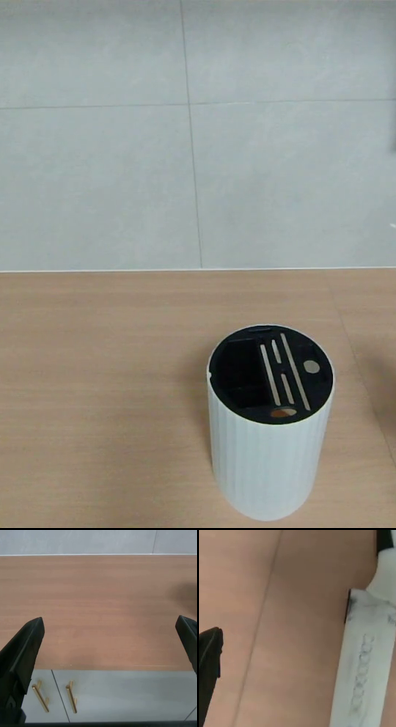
Q1. Report the depth value at the knife @ (x=367, y=662).
[A] 13 cm
[B] 22 cm
[C] 37 cm
A1. [B]

Q2. What's the range from the camera to point (x=251, y=643)?
[A] 40 cm
[B] 24 cm
[C] 15 cm
[D] 66 cm
A2. [B]

Q3. does point (x=336, y=712) sit closer to the lens than point (x=203, y=538) does
[A] Yes
[B] No
A3. [A]

Q4. Estimate the camera's range to point (x=261, y=639).
[A] 24 cm
[B] 16 cm
A4. [A]

